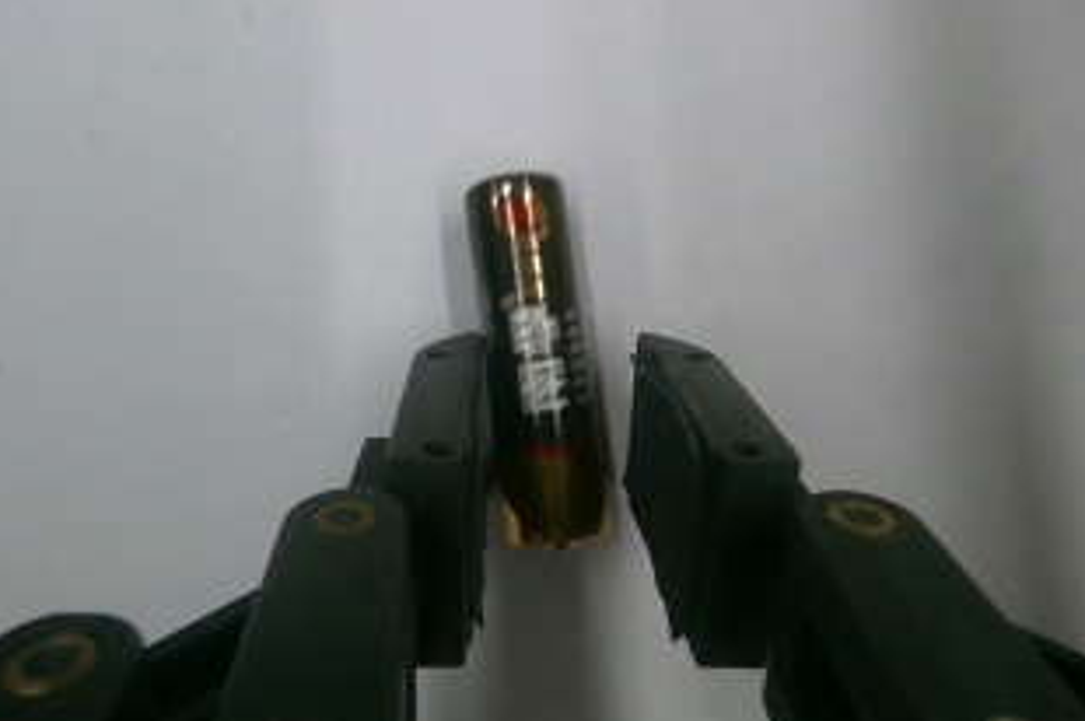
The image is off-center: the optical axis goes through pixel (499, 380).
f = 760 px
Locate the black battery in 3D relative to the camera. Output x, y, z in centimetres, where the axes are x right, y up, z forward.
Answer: 0.5, 0.2, 8.9
